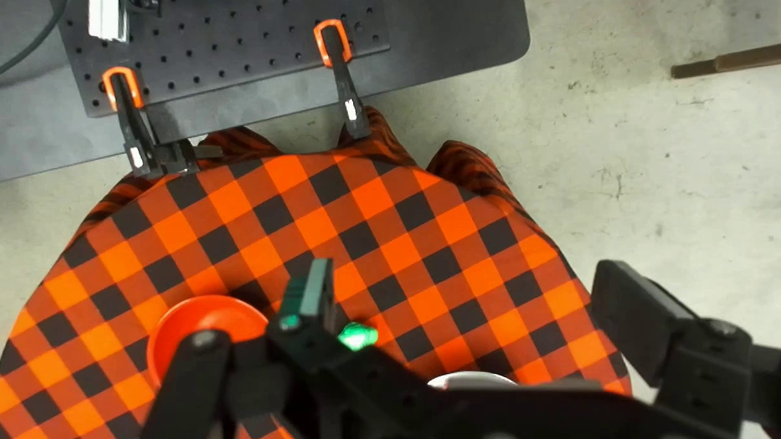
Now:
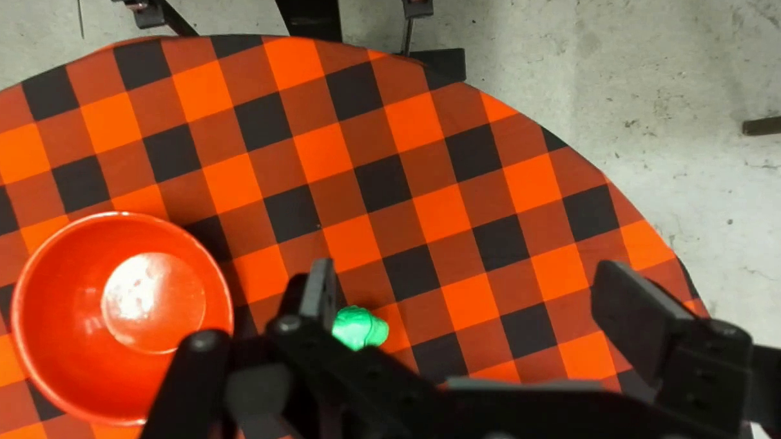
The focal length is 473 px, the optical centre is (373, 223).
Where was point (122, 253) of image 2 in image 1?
[201, 313]
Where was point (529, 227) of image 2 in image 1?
[458, 252]
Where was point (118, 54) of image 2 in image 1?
[169, 186]
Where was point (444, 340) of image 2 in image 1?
[415, 330]
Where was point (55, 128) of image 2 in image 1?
[139, 242]
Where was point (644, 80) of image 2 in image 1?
[580, 44]
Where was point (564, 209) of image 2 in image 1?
[480, 237]
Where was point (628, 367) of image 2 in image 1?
[536, 328]
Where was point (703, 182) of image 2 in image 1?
[641, 125]
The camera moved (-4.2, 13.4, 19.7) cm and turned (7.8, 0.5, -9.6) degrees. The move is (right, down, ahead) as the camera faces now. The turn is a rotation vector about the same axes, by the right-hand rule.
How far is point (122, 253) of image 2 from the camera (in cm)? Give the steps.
In image 1: (201, 313)
Lens distortion: small
With the camera's turn undone = (201, 313) rotated by (-7.8, -0.5, 9.6) degrees = (172, 350)
Shift in y = 350 - 253 = 97 px
Pixels from centre = 350 - 223 = 127 px
Depth = (focal length * move down - pixels from centre * move ahead) / shift = (473 * 13.4 - 127 * 19.7) / 97 = (6338.2 - 2501.9) / 97 = 3836.3 / 97 = 39.5 cm
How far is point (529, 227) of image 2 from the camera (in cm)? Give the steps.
In image 1: (458, 252)
Lens distortion: small
With the camera's turn undone = (458, 252) rotated by (-7.8, -0.5, 9.6) degrees = (444, 331)
Shift in y = 331 - 227 = 104 px
Pixels from centre = 331 - 223 = 108 px
Depth = (focal length * move down - pixels from centre * move ahead) / shift = (473 * 13.4 - 108 * 19.7) / 104 = (6338.2 - 2127.6) / 104 = 4210.6 / 104 = 40.5 cm
